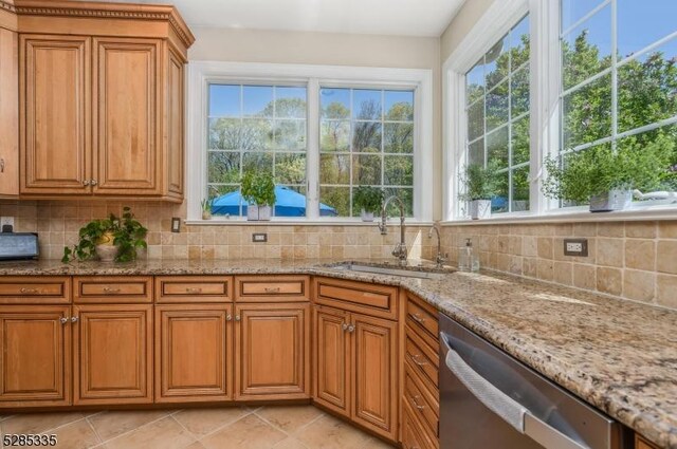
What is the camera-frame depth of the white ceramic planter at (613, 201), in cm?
135.9
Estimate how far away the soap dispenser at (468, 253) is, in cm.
227.9
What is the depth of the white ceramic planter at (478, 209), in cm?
242.6
